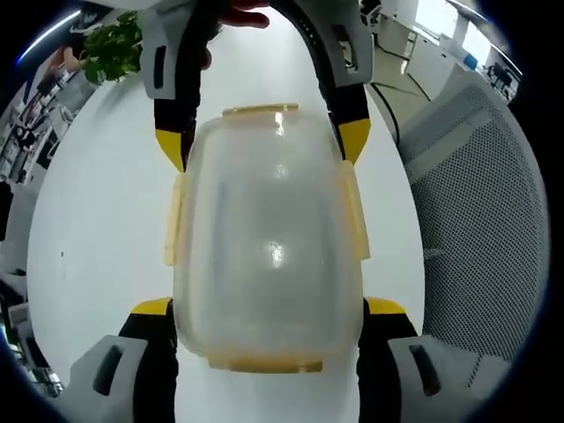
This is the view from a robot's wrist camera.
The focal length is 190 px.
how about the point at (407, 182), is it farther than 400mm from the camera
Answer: No
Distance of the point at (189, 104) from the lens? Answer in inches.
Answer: Approximately 3.5in
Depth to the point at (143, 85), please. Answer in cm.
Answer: Approximately 34.2cm
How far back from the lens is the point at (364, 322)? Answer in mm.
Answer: Approximately 79mm
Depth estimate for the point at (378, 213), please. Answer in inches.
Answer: Approximately 6.9in
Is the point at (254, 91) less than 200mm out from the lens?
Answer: No
